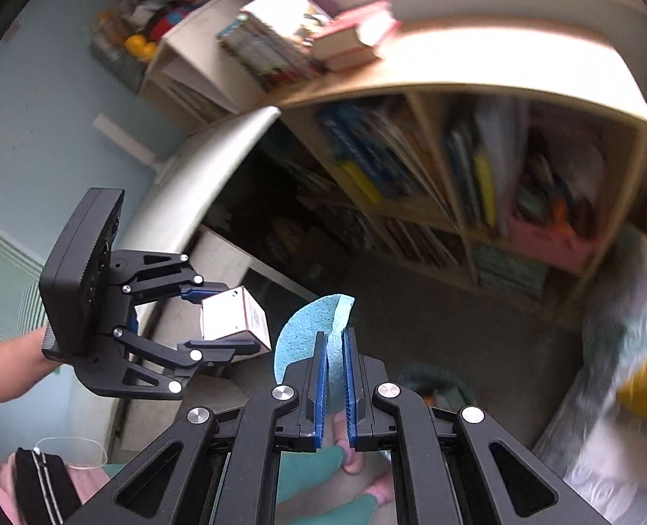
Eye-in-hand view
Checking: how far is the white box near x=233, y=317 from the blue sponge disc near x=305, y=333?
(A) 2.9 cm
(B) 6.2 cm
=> B
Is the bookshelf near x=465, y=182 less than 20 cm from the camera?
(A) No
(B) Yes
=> A
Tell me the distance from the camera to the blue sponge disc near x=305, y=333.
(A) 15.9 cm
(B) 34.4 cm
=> A
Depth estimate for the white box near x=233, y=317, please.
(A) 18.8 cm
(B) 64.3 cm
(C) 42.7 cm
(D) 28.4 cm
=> A
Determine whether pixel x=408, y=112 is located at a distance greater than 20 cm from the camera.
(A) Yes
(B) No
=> A
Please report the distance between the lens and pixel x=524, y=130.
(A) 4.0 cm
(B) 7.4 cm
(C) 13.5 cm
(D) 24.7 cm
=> D
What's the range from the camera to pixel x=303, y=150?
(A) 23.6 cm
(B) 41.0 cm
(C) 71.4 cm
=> C
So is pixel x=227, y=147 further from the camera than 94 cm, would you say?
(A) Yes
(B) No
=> B
